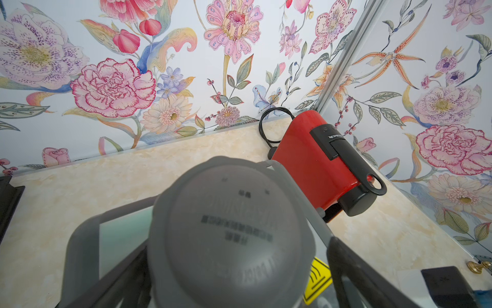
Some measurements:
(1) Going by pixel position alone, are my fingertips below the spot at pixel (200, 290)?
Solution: no
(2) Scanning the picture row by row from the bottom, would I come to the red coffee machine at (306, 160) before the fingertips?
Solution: no
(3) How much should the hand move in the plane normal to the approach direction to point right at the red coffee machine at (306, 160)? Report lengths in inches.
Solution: right by 5.0; down by 3.4
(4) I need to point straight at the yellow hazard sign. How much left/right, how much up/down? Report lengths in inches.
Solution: right by 1.8; down by 1.0
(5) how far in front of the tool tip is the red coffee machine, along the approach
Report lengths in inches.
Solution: 9.6
